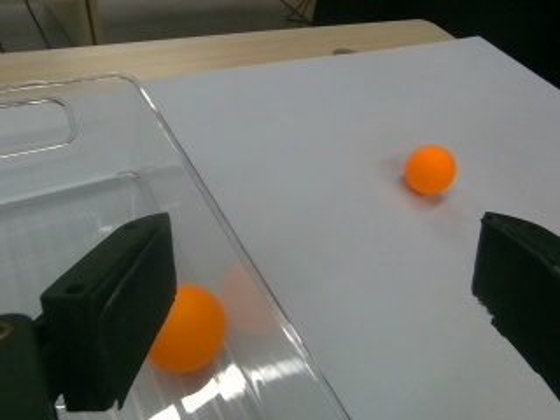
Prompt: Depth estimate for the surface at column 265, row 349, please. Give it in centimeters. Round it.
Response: 16 centimeters or so.

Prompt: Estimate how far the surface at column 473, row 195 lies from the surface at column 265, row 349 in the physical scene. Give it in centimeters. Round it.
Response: About 26 centimeters apart.

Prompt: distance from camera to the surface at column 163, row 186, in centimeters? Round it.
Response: Somewhere near 24 centimeters.

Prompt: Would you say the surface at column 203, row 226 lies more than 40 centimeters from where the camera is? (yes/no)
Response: No.

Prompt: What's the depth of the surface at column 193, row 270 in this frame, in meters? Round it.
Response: Roughly 0.22 meters from the viewpoint.

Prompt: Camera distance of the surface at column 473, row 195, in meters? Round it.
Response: 0.33 meters from the camera.

